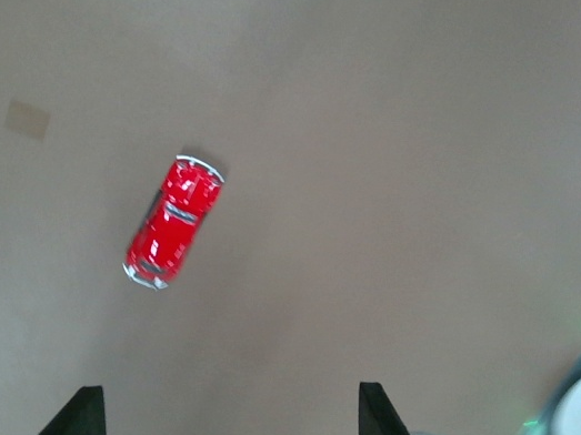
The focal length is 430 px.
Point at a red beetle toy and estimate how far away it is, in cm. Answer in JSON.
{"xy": [189, 191], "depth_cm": 34.6}
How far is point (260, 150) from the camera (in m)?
0.369
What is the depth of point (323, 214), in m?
0.397
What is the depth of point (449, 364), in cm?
47.6
